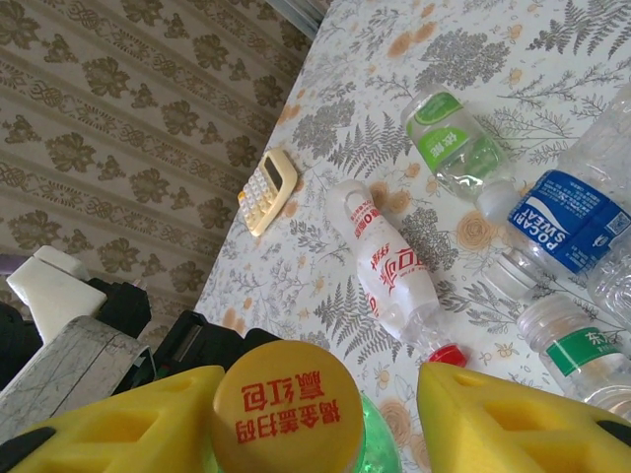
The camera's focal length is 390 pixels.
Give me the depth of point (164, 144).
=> 72.0 centimeters
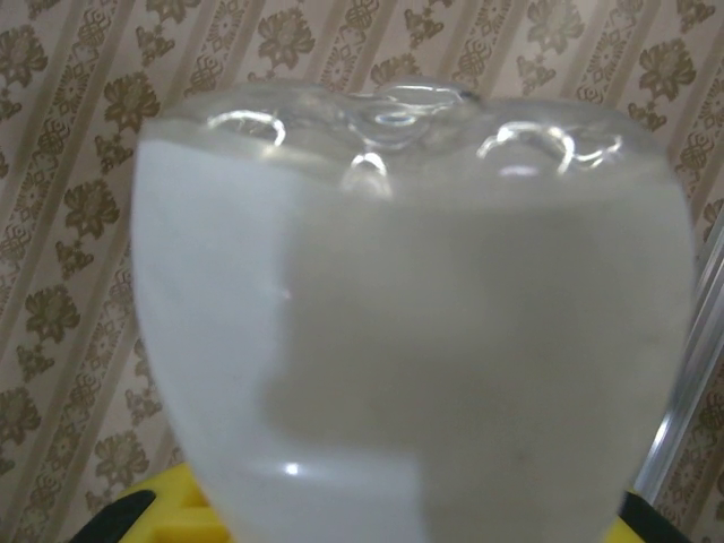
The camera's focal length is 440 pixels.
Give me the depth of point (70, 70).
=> 51.1 centimeters
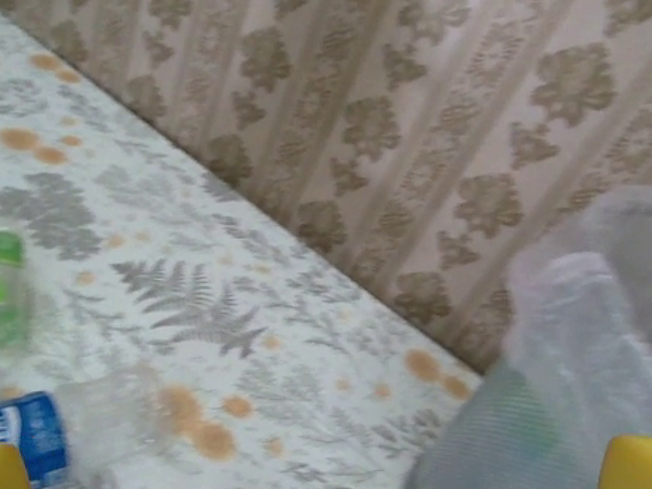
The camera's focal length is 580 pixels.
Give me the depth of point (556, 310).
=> 29.2 centimeters
